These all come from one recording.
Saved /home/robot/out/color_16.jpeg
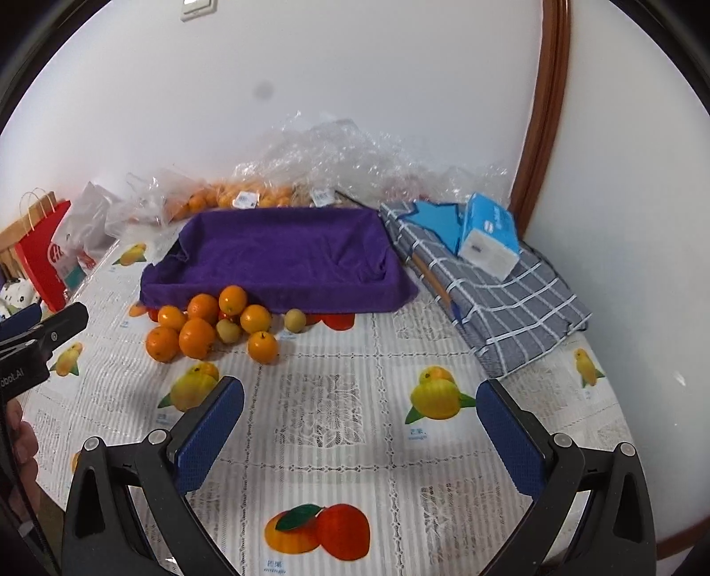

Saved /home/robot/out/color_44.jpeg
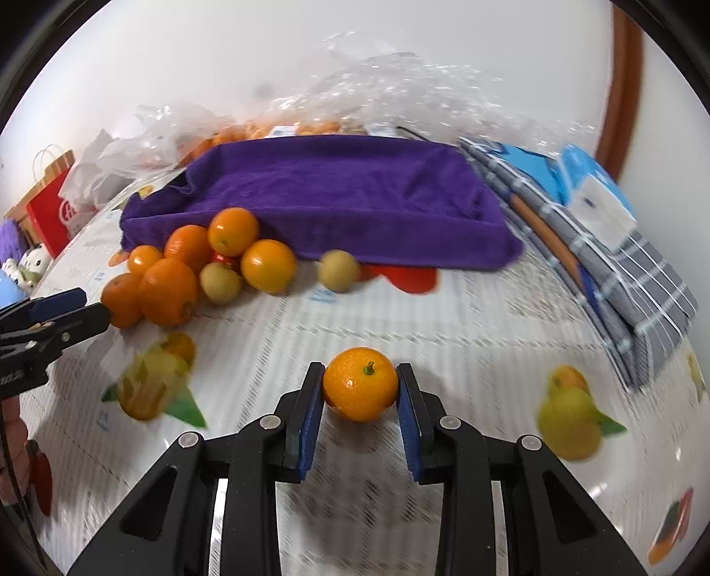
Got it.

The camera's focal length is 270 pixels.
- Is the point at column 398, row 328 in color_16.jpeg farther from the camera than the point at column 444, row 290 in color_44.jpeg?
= yes
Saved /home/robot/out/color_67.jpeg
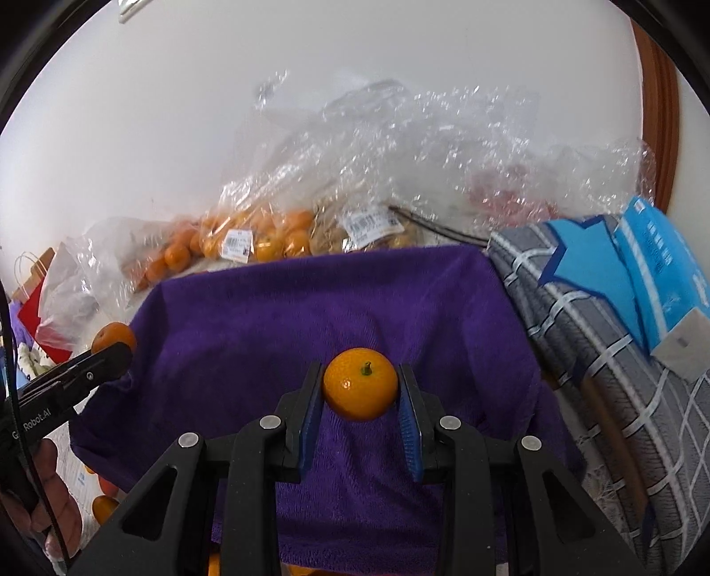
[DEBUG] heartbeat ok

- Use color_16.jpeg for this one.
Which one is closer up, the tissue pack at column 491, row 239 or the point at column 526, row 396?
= point at column 526, row 396
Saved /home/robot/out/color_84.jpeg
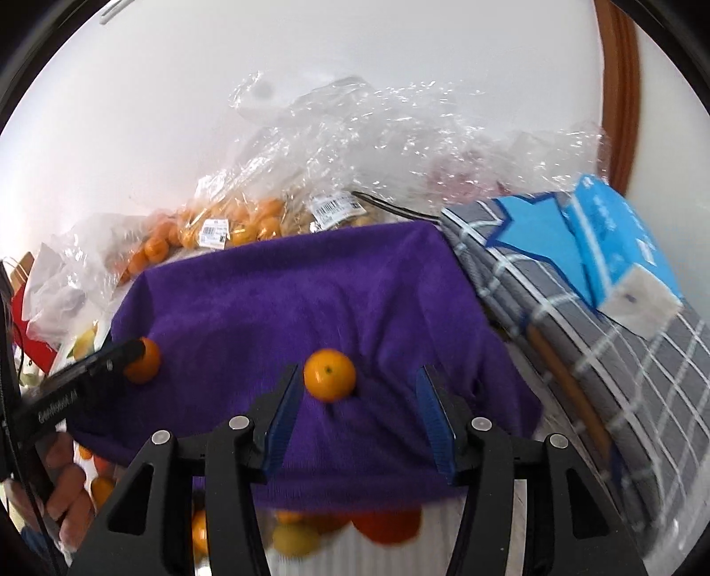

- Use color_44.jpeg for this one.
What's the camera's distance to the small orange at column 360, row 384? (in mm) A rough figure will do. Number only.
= 98
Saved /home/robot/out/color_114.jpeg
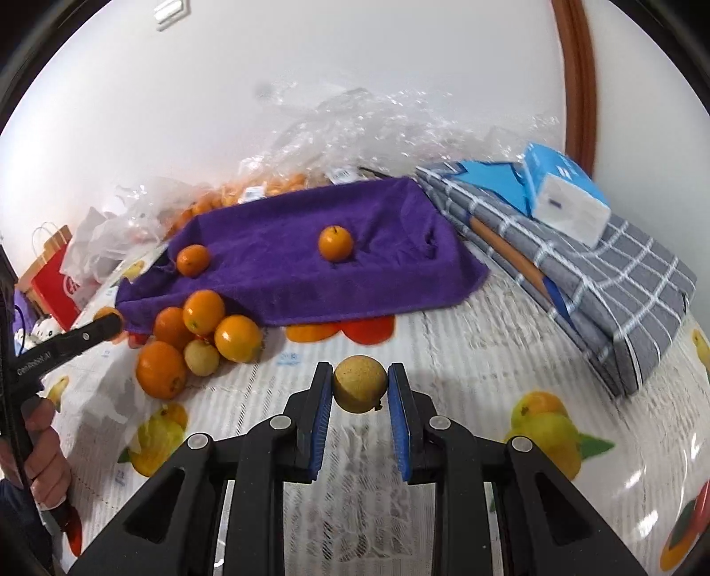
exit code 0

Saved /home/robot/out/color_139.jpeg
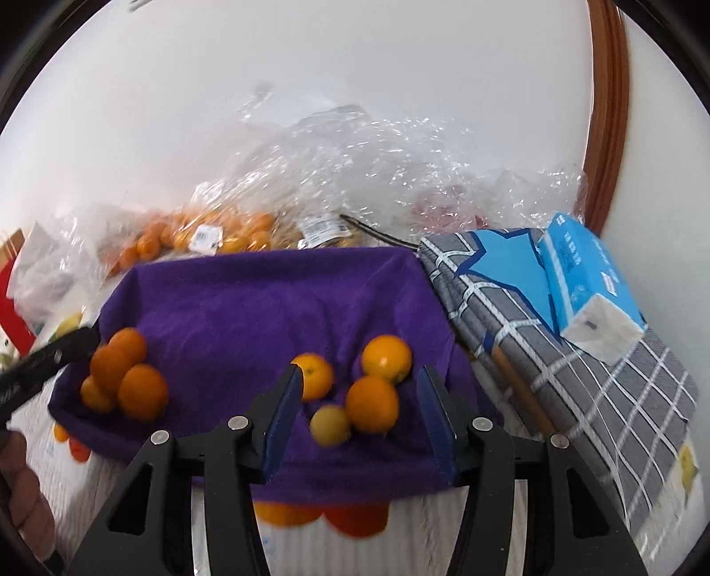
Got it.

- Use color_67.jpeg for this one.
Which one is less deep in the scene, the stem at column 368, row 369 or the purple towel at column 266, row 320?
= stem
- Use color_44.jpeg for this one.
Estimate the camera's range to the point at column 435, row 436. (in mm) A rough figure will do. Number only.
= 74
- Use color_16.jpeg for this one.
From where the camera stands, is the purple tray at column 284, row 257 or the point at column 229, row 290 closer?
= point at column 229, row 290
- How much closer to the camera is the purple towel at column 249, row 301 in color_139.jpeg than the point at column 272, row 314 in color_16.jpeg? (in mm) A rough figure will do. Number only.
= 65
